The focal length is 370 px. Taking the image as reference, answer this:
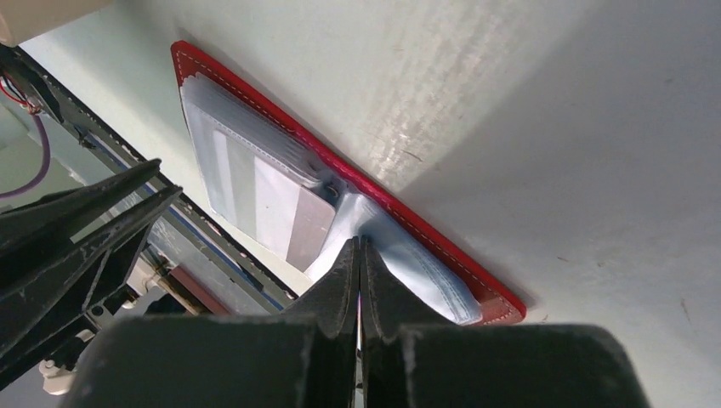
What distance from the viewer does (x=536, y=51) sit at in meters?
0.07

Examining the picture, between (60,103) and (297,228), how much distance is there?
34.2 cm

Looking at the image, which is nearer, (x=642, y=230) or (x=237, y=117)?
(x=642, y=230)

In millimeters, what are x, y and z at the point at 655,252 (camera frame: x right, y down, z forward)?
(64, 10, 79)

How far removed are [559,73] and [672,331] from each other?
74mm

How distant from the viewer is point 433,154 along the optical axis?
0.10 m

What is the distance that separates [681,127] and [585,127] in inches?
0.56

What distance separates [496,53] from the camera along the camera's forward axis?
71 mm

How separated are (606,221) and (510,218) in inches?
0.89

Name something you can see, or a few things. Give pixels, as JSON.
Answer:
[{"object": "clear grey-blue pockets", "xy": [417, 264]}]

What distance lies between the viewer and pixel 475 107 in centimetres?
8.2

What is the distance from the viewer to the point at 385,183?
0.12 m

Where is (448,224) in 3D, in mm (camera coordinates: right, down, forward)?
(27, 7, 117)

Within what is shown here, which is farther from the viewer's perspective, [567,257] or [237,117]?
[237,117]

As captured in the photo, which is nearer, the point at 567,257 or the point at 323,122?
the point at 567,257

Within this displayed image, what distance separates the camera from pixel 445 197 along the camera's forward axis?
10.9 centimetres

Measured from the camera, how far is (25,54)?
0.32m

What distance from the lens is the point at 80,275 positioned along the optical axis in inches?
6.56
